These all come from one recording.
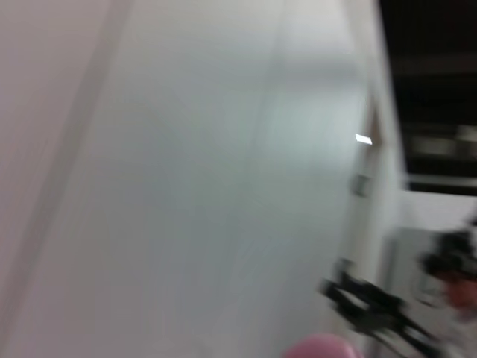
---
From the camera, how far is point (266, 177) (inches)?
29.1

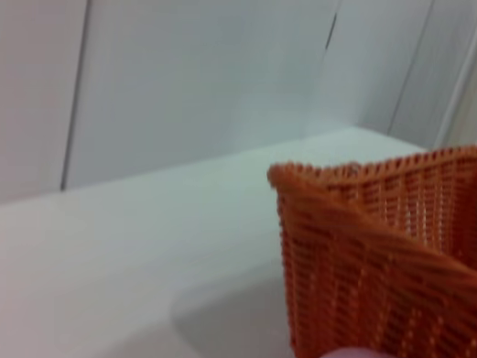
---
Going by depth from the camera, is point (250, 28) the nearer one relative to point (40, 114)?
no

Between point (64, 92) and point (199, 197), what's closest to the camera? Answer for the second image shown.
point (64, 92)

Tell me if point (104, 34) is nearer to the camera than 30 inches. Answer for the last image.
yes

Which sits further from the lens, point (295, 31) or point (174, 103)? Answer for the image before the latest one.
point (295, 31)

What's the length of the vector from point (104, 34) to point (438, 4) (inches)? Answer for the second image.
32.0

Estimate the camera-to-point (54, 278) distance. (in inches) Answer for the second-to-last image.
15.1

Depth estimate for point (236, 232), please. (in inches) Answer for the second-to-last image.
26.5

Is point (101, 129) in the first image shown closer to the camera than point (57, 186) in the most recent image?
yes

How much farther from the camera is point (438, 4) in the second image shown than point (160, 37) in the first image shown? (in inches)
25.7

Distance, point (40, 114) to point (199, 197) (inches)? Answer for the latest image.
8.0

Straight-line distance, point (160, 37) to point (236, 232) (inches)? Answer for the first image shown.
12.5

